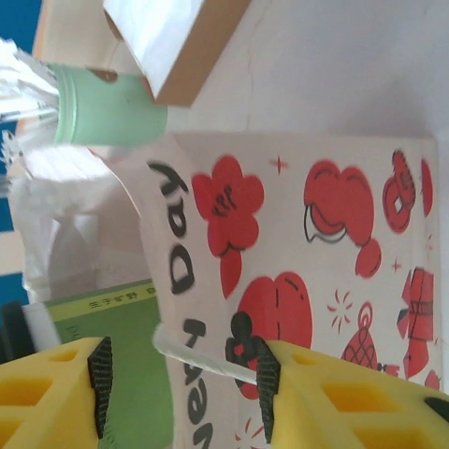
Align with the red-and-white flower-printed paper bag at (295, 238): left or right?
right

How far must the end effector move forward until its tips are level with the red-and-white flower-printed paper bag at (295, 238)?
Roughly 0.078m.

